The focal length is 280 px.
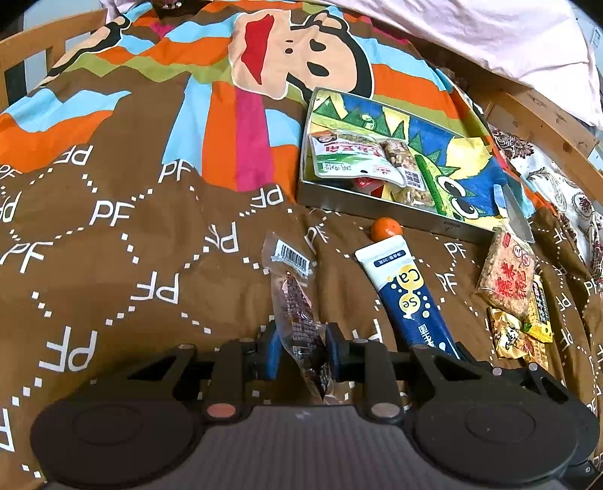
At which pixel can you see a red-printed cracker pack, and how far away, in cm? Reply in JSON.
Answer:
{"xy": [507, 276], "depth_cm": 25.7}

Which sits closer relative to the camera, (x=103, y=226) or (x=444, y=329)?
(x=103, y=226)

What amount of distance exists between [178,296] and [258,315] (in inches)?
2.06

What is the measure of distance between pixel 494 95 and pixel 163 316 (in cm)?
98.0

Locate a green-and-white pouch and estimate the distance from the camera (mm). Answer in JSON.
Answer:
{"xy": [350, 158], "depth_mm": 280}

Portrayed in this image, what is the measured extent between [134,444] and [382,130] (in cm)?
48.7

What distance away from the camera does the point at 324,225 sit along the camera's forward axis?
26.8cm

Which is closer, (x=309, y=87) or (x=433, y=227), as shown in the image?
(x=433, y=227)

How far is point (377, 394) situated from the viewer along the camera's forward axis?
66mm

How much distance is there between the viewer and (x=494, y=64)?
0.486 meters

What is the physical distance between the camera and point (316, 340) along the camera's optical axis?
137mm

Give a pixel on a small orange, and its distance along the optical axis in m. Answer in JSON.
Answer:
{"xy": [386, 228], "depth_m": 0.267}

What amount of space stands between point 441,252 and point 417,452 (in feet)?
0.943

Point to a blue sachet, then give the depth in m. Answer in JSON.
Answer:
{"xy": [409, 294], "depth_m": 0.204}

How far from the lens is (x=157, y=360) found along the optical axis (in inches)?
3.21

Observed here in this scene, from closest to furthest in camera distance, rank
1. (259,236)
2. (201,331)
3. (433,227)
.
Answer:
1. (201,331)
2. (259,236)
3. (433,227)

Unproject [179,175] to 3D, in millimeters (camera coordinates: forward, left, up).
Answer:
(210, 104, 72)

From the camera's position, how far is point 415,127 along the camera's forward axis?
43.5 centimetres

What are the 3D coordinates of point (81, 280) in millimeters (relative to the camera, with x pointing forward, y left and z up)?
(125, 130, -11)

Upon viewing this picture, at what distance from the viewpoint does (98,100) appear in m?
0.207

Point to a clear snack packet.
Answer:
[297,316]

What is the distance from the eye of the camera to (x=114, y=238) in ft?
0.514

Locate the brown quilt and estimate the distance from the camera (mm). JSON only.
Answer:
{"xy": [112, 264], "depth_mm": 148}
